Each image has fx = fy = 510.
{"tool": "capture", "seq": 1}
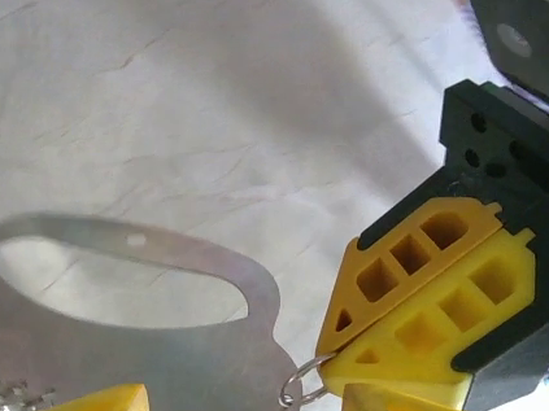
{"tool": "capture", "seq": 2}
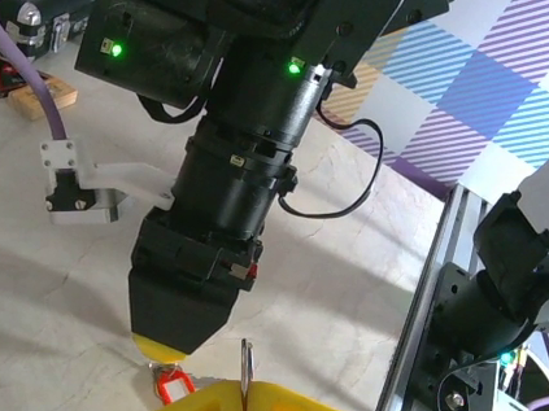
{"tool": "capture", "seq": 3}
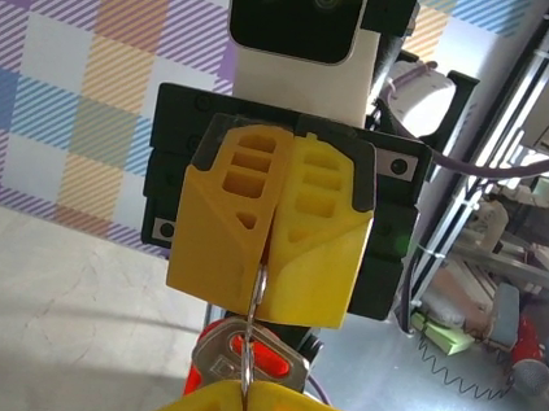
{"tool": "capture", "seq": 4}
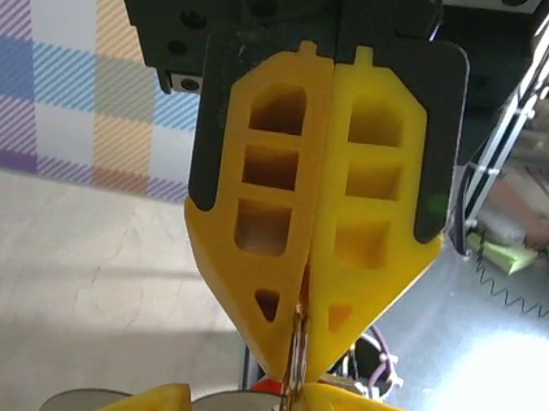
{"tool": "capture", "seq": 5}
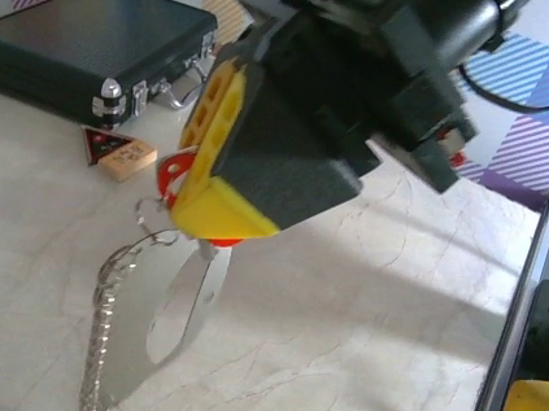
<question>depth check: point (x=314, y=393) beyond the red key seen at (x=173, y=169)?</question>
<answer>Yes</answer>
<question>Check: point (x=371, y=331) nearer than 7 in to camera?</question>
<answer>No</answer>
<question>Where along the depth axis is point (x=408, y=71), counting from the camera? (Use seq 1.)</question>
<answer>The distance from the camera to point (x=408, y=71) is 18.4 in.</answer>
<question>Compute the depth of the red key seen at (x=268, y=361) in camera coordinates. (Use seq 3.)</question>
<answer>The red key seen at (x=268, y=361) has a depth from the camera of 4.6 in.</answer>
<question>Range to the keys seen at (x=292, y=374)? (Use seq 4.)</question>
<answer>From the lens, the keys seen at (x=292, y=374) are about 3.8 in away.</answer>
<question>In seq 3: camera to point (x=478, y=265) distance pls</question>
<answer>The range from the camera to point (x=478, y=265) is 47.1 in.</answer>
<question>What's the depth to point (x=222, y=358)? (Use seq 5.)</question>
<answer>The distance between the lens and point (x=222, y=358) is 15.1 in.</answer>
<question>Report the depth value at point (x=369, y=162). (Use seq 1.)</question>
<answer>The depth of point (x=369, y=162) is 15.0 in.</answer>
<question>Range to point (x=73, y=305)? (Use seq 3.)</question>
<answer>The camera sees point (x=73, y=305) at a depth of 21.9 in.</answer>
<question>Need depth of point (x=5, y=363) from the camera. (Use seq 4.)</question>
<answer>The camera's distance to point (x=5, y=363) comes out to 17.3 in.</answer>
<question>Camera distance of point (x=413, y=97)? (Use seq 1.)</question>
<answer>The depth at point (x=413, y=97) is 18.0 in.</answer>
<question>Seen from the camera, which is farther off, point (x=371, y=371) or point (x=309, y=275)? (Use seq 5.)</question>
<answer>Between point (x=371, y=371) and point (x=309, y=275), the one lying at greater depth is point (x=309, y=275).</answer>
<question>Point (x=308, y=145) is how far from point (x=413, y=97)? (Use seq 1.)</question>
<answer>The distance from point (x=413, y=97) to point (x=308, y=145) is 6.2 in.</answer>
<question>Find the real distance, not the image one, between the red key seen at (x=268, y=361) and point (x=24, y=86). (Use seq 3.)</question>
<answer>The actual distance between the red key seen at (x=268, y=361) and point (x=24, y=86) is close to 28.1 in.</answer>
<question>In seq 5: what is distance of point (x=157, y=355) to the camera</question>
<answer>Point (x=157, y=355) lies at roughly 14.6 in from the camera.</answer>
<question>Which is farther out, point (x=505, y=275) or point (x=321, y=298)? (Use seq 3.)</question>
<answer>Looking at point (x=505, y=275) and point (x=321, y=298), the one further back is point (x=505, y=275).</answer>
